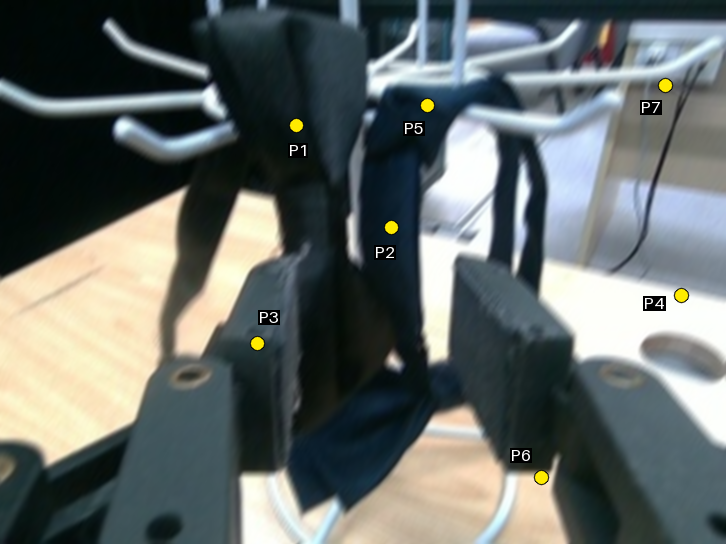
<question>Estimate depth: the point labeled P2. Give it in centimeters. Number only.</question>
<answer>12.5</answer>
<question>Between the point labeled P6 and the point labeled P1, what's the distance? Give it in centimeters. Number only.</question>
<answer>24.7</answer>
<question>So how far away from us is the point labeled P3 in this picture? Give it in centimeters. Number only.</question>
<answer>7.1</answer>
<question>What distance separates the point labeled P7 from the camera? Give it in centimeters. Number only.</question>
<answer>117.4</answer>
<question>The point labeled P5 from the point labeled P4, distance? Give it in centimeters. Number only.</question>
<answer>37.1</answer>
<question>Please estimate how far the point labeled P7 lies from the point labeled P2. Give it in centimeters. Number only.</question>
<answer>132.6</answer>
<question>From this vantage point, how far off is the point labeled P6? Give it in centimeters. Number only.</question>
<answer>26.7</answer>
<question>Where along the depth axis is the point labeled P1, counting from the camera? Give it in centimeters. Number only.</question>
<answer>9.1</answer>
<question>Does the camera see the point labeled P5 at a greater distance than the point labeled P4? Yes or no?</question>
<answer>No</answer>
